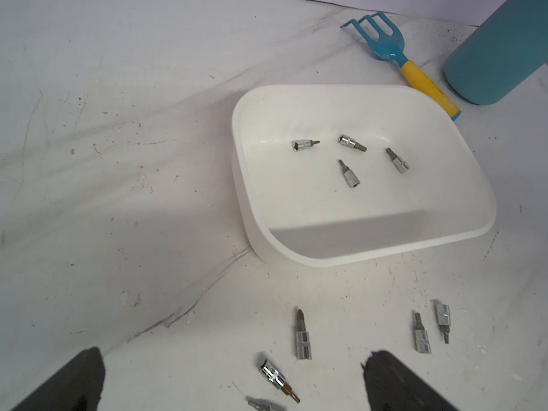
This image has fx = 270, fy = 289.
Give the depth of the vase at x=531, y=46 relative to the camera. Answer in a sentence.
It's roughly 39.9 centimeters from the lens.

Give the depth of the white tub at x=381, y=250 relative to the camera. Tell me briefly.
Looks like 22.3 centimeters.

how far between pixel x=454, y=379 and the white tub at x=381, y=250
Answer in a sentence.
The distance is about 15.3 centimeters.

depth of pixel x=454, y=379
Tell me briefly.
Looks like 27.4 centimeters.

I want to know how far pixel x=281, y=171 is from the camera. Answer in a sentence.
It's about 30.3 centimeters away.

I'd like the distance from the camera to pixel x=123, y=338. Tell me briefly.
19.7 centimeters or so.

